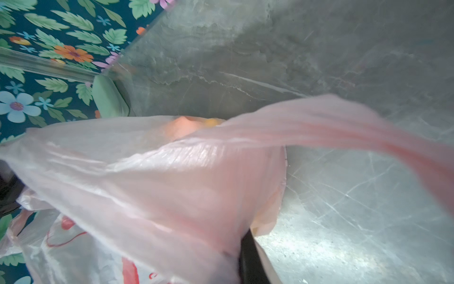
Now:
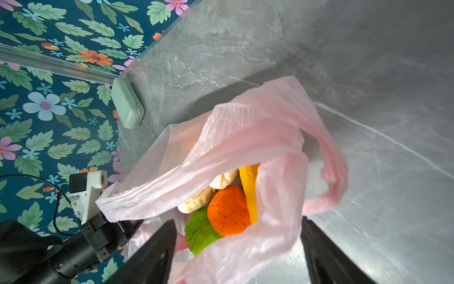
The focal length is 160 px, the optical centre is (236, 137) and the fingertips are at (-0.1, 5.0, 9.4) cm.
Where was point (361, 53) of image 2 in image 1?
[352, 44]
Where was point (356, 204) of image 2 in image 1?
[350, 197]
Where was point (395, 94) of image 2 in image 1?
[385, 85]
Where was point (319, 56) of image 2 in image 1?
[310, 48]
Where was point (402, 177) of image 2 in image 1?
[395, 169]
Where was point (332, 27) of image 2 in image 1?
[322, 18]
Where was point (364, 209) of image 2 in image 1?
[358, 201]
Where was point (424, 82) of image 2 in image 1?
[413, 72]
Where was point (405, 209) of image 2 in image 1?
[398, 200]
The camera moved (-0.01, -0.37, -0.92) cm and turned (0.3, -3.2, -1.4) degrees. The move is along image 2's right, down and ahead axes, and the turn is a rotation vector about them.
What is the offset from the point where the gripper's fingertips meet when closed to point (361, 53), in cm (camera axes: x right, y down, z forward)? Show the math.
Match in image 1: (352, 44)
Lens distortion: small
With the camera's turn undone = (352, 44) rotated by (-0.3, 3.2, 1.4) degrees = (368, 44)
Shift in y = 44 − 53 = -9 px, too small to triangulate
Estimated depth ≈ 17.8 cm
Right of the camera ≈ 13.9 cm
Down from the camera ≈ -8.8 cm
From the fingertips = (right, down, depth) − fingertips = (13.9, -8.8, 17.8) − (-0.1, 5.0, 9.4) = (14.0, -13.8, 8.4) cm
If I closed now, would that point be between the fingertips? no
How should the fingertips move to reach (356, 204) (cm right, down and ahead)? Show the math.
Match in image 1: (350, 197)
Lens distortion: small
With the camera's turn undone = (350, 197) rotated by (-0.3, 3.2, 1.4) degrees = (363, 204)
Shift in x = 363 − 356 = 7 px, too small to triangulate
Estimated depth ≈ 18.0 cm
Right of the camera ≈ 13.5 cm
Down from the camera ≈ 7.1 cm
From the fingertips = (right, down, depth) − fingertips = (13.5, 7.1, 18.0) − (-0.1, 5.0, 9.4) = (13.6, 2.1, 8.6) cm
If I closed now, would that point be between the fingertips? no
